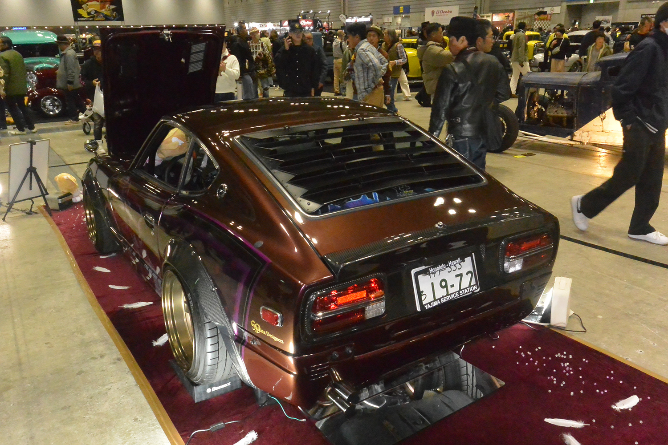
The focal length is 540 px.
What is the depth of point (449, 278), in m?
2.14
